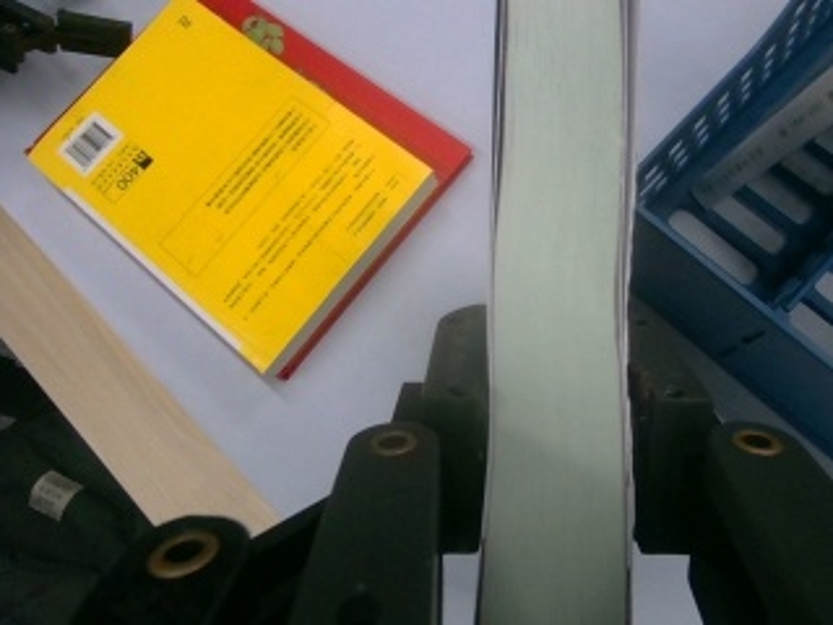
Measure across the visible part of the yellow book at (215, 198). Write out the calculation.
True size ≈ 14.3 cm
Edges: (151, 269), (316, 88)
Size in the image = sqrt((316 - 151)^2 + (269 - 88)^2) = 245 px
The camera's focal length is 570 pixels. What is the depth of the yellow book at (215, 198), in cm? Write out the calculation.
Distance from the camera = focal length * true size / size in the image = 570 * 14.3 / 245 = 33.3 cm
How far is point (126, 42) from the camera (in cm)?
36.9
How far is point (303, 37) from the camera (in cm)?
37.0
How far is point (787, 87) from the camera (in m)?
0.332
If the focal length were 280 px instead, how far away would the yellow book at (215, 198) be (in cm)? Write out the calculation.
Distance from the camera = focal length * true size / size in the image = 280 * 14.3 / 245 = 16.3 cm
